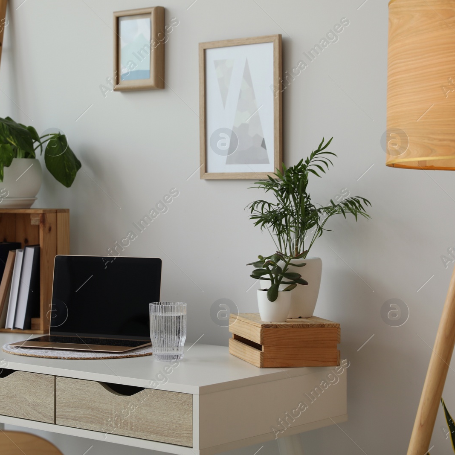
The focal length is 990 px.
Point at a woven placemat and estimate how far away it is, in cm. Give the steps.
Position in the image: (76, 352)
Endpoints: (2, 350), (151, 354)
Size in pixels = √((151 − 2)² + (354 − 350)²) = 149 px
True size ≈ 35.1 cm
Depth = focal length × true size / size in pixels = 990 × 35.1 / 149 = 233.2 cm
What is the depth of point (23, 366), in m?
2.278
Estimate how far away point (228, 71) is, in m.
2.532
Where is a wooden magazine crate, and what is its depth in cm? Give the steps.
Position in the image: (26, 235)
Endpoints: (16, 331), (24, 209)
Size in pixels = √((24 − 16)² + (331 − 209)²) = 122 px
True size ≈ 33.7 cm
Depth = focal length × true size / size in pixels = 990 × 33.7 / 122 = 273.5 cm
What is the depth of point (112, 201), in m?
2.749
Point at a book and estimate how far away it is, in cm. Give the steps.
Position in the image: (28, 288)
Endpoints: (22, 328), (34, 245)
Size in pixels = √((34 − 22)² + (328 − 245)²) = 84 px
True size ≈ 22.4 cm
Depth = focal length × true size / size in pixels = 990 × 22.4 / 84 = 264.0 cm
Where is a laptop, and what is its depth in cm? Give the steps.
Position in the image: (100, 303)
Endpoints: (14, 346), (160, 272)
Size in pixels = √((160 − 14)² + (346 − 272)²) = 164 px
True size ≈ 41.3 cm
Depth = focal length × true size / size in pixels = 990 × 41.3 / 164 = 249.3 cm
